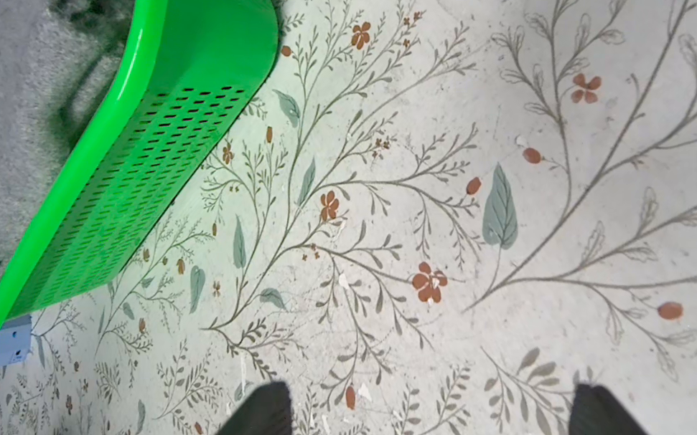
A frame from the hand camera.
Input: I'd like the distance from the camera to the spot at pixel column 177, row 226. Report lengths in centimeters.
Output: Looks like 41.1 centimeters.
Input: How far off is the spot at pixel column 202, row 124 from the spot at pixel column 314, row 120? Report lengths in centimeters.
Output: I get 7.3 centimeters.
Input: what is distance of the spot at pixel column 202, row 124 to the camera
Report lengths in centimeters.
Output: Roughly 31.8 centimeters from the viewpoint.
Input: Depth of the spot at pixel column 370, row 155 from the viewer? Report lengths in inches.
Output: 10.3 inches, roughly.
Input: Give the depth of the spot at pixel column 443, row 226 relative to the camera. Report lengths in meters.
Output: I'd estimate 0.229 meters.
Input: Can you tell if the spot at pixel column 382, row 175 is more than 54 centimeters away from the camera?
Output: no
